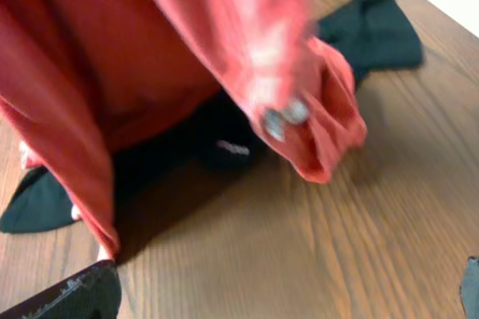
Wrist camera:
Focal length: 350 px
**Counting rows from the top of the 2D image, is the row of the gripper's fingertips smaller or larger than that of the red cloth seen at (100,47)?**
larger

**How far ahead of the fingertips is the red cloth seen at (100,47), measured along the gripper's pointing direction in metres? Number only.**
0.270

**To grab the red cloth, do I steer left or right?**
left

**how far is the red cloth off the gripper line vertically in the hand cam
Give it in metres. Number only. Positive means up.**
+0.031

